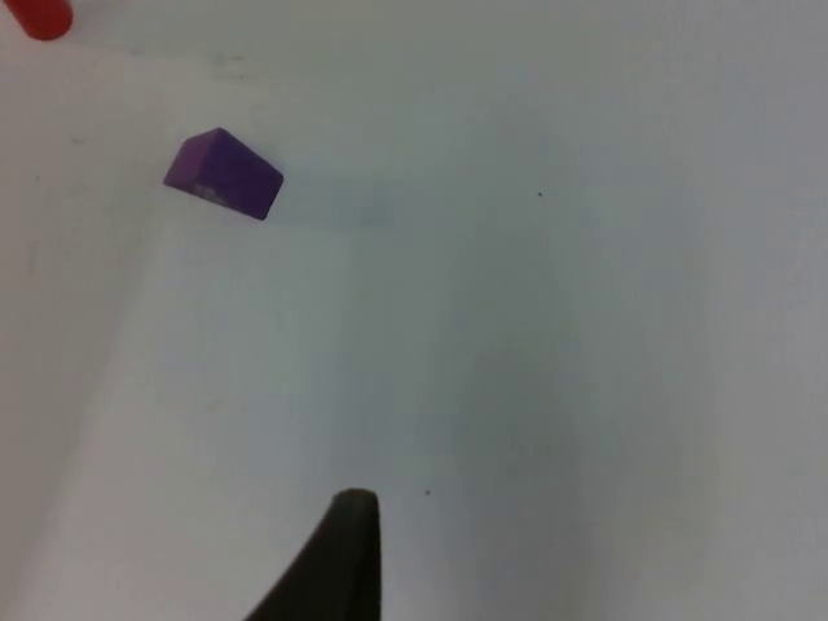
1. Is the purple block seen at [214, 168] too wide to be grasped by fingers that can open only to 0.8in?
Yes
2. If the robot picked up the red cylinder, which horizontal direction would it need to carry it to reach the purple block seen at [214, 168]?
right
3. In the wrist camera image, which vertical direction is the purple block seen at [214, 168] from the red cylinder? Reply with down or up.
down
